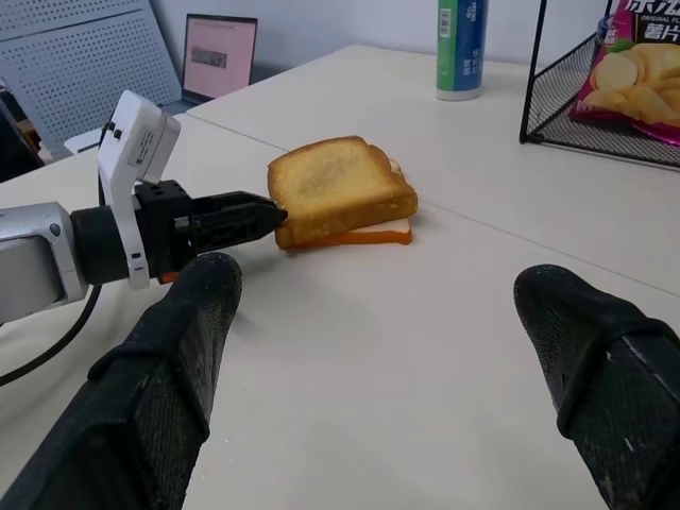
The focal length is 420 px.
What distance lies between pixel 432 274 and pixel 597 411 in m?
0.235

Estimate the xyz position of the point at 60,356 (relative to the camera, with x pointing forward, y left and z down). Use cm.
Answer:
(28.3, 19.0, 6.9)

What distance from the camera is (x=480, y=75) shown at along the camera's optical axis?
1.784 feet

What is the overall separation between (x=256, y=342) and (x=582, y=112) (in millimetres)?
413

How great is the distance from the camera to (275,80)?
2.459 feet

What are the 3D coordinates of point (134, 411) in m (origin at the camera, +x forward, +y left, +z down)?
(0.054, 0.026, 0.020)

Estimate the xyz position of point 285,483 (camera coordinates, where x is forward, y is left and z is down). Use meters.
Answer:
(0.199, 0.025, 0.109)

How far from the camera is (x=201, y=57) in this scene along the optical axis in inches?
45.96

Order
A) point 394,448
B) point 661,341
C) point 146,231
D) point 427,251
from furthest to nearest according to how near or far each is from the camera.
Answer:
point 427,251 > point 146,231 > point 394,448 > point 661,341

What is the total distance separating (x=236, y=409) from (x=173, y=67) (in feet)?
4.682

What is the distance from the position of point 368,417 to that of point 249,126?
47.2 cm

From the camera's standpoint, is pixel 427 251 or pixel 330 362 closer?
pixel 330 362

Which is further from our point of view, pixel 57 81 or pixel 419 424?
pixel 57 81

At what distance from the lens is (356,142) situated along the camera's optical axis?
0.411 meters

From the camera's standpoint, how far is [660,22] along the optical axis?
0.354 m

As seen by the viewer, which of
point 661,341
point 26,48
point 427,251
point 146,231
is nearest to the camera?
point 661,341

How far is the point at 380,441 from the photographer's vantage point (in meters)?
0.210

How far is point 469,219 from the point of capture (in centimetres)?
35.0

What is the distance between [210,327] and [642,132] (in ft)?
1.599

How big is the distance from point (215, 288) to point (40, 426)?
0.787 ft

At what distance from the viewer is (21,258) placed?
21.9 centimetres

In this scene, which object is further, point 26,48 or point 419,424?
point 26,48

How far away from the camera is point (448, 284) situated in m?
0.294
